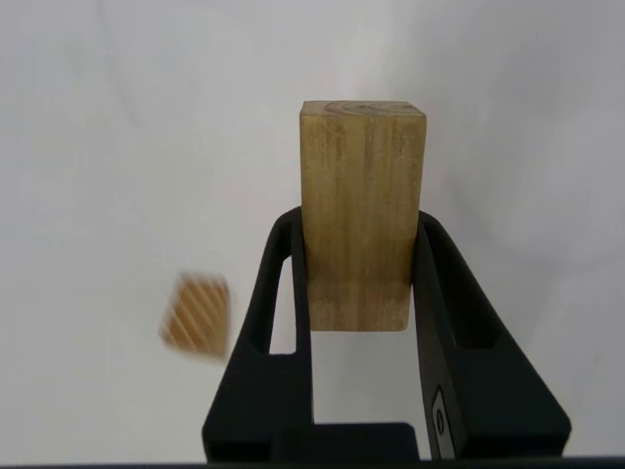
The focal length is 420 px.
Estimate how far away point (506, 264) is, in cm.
19.1
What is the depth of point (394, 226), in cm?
10.7
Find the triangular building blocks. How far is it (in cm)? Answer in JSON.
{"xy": [196, 314], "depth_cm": 22.3}
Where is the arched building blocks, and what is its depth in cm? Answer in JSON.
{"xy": [362, 215], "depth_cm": 10.6}
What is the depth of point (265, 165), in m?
0.195
